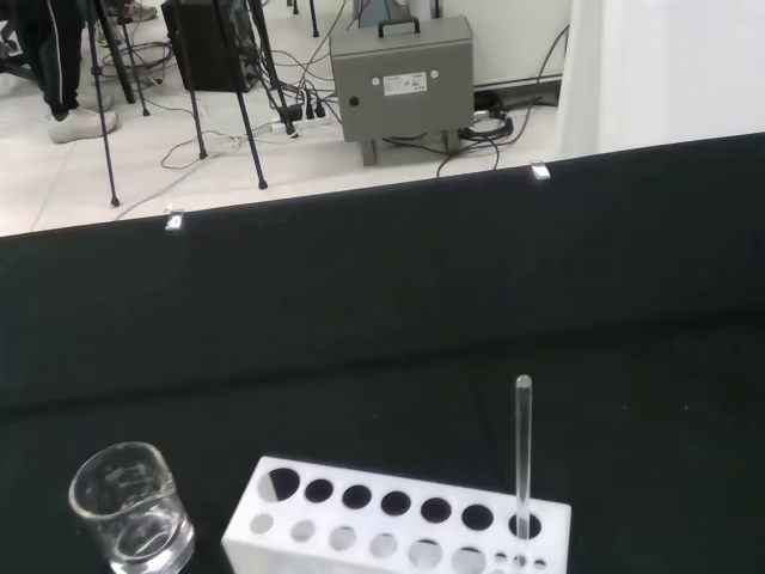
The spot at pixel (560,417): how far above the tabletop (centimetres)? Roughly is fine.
0 centimeters
